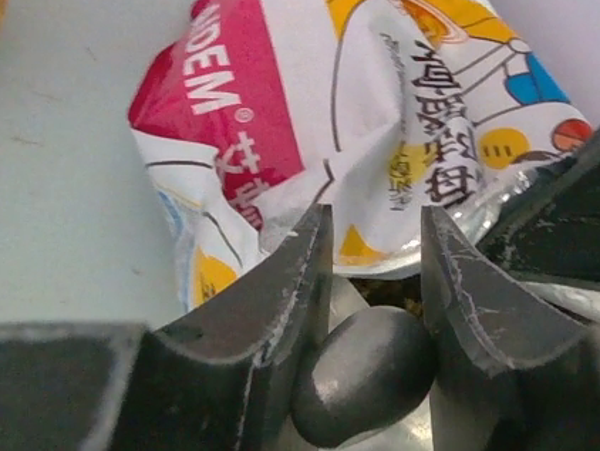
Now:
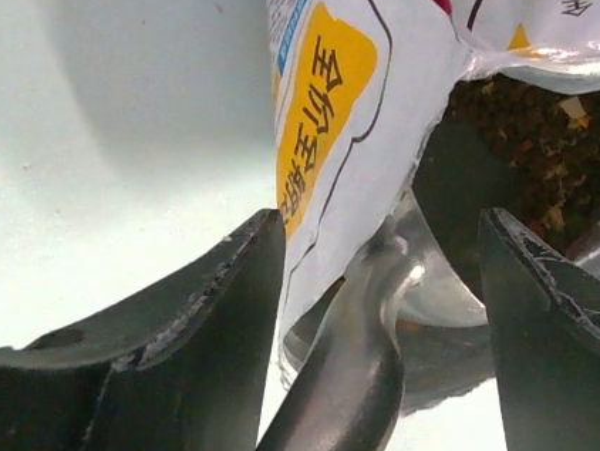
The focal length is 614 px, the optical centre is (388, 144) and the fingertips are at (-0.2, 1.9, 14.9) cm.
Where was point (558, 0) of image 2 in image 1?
[386, 199]
